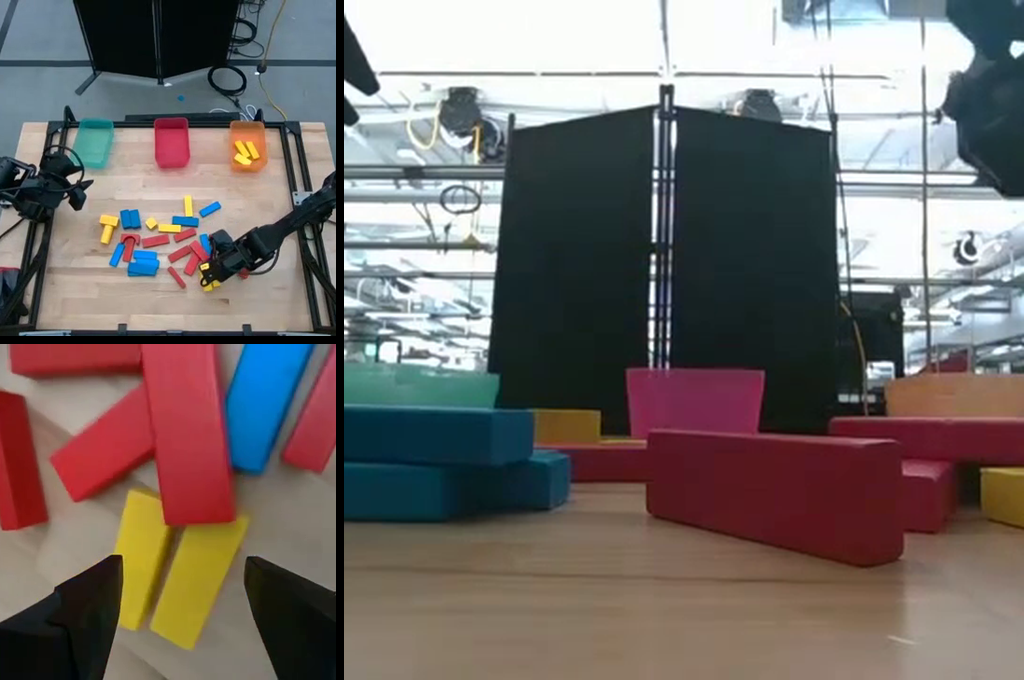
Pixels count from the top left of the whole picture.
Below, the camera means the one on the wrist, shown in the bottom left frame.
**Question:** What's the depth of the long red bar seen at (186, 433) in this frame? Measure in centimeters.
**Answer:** roughly 12.0cm

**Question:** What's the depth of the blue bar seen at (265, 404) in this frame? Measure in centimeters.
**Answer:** roughly 12.0cm

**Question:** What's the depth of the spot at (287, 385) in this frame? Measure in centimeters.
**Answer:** roughly 11.6cm

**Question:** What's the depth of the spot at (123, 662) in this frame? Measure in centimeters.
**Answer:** roughly 19.0cm

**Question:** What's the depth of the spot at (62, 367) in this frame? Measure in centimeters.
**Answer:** roughly 14.7cm

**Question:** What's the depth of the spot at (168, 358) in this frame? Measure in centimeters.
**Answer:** roughly 11.6cm

